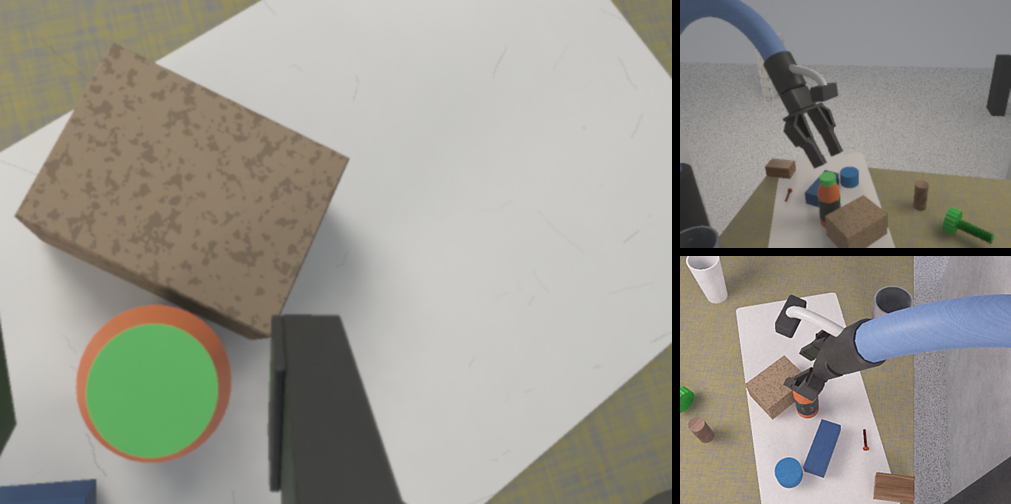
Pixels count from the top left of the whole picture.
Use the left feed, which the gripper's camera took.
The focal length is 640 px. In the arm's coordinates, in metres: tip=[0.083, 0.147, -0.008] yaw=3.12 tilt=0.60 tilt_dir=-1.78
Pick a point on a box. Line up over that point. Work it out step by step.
Box: pixel (183, 193)
Where the gripper would land, going straight down: (145, 366)
Gap right in the picture ≈ 0.009 m
Gap up in the picture ≈ 0.056 m
Picture right, in the arm's axes = (cos(yaw), sin(yaw)) = (cos(3.12), sin(3.12)) = (-1.000, 0.022)
Picture up, in the arm's axes = (-sin(yaw), cos(yaw)) = (-0.022, -1.000)
Move = gap right · picture right + gap up · picture up = 0.009 · (-1.000, 0.022) + 0.056 · (-0.022, -1.000) = (-0.010, -0.056) m
New position = tip + move = (0.083, 0.147) + (-0.010, -0.056) = (0.073, 0.091) m
Length of the move = √((-0.010)² + (-0.056)²) = 0.057 m
Lined up before the move (within 0.02 m)? 0.057 ≥ 0.02, so no
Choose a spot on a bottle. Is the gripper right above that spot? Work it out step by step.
Bottle: pixel (154, 384)
Where the gripper would land, going straight down: (145, 366)
Gap right in the picture ≈ 0.002 m
Gap up in the picture ≈ -0.004 m
Picture right, in the arm's axes = (cos(yaw), sin(yaw)) = (cos(3.12), sin(3.12)) = (-1.000, 0.022)
Picture up, in the arm's axes = (-sin(yaw), cos(yaw)) = (-0.022, -1.000)
Move = gap right · picture right + gap up · picture up = 0.002 · (-1.000, 0.022) + (-0.004) · (-0.022, -1.000) = (-0.002, 0.004) m
New position = tip + move = (0.083, 0.147) + (-0.002, 0.004) = (0.081, 0.151) m
Length of the move = √((-0.002)² + 0.004²) = 0.004 m
Lined up (within 0.02 m)? 0.004 < 0.02, so yes
